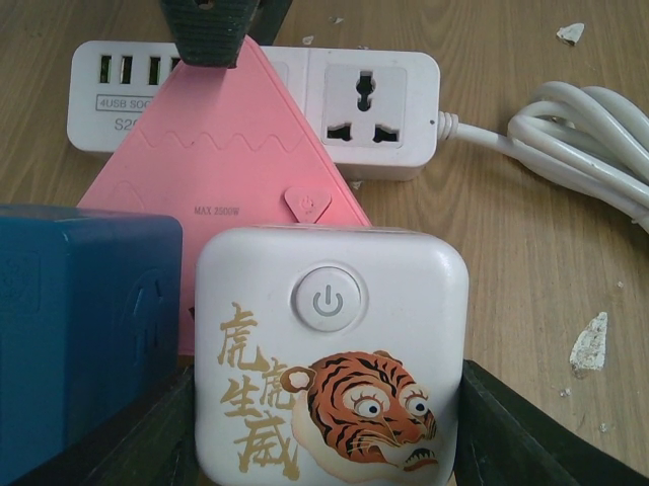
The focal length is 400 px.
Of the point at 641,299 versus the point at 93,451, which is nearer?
the point at 93,451

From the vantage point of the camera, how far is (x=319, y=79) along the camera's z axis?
0.17 meters

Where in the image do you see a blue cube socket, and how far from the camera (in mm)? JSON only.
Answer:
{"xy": [86, 304], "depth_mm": 86}

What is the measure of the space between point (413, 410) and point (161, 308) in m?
0.08

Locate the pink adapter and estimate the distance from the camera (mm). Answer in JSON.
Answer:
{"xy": [233, 172], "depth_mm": 136}

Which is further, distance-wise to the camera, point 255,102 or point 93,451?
point 255,102

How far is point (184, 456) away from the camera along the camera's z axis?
0.08 m

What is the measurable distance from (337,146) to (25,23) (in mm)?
217

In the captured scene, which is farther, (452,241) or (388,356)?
(452,241)

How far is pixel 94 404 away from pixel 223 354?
0.122ft

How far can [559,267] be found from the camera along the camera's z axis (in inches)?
6.93

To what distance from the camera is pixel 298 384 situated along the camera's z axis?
7.9 cm

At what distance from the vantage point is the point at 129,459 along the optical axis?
0.06 m

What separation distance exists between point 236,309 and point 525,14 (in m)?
0.25

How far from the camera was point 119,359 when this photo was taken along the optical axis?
0.331 ft

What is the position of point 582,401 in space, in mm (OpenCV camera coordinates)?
(104, 62, 157)

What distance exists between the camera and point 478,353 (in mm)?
164

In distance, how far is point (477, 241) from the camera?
0.595 feet

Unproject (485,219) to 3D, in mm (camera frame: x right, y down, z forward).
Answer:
(76, -13, 185)
